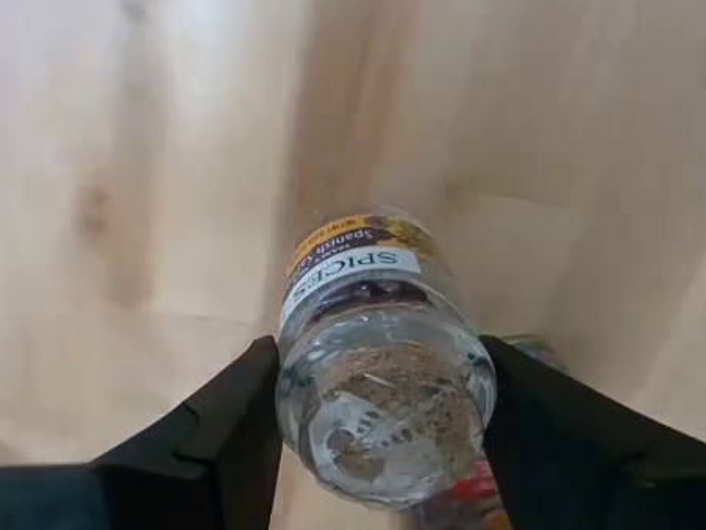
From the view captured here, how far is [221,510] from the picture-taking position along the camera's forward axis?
0.196 ft

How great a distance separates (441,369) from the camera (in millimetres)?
79

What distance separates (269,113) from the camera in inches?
5.58

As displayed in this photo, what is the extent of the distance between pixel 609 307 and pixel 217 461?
6.26 inches

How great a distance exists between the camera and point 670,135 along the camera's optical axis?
6.18 inches

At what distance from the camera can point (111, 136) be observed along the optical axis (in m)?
0.139

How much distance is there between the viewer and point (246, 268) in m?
0.158

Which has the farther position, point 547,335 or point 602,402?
point 547,335

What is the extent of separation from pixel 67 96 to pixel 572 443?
0.472 feet

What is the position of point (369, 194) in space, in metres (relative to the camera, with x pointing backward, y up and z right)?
(-0.154, 0.021, 0.005)

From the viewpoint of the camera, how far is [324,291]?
92 mm

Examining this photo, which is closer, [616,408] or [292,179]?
[616,408]

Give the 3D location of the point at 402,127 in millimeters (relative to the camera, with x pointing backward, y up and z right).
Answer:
(-147, 40, 14)

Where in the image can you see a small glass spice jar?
(367, 294)

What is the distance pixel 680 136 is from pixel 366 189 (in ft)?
0.314

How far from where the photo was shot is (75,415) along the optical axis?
0.173 metres

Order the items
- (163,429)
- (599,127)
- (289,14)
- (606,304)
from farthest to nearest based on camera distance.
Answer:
(606,304)
(599,127)
(289,14)
(163,429)

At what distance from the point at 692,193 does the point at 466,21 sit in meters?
0.092
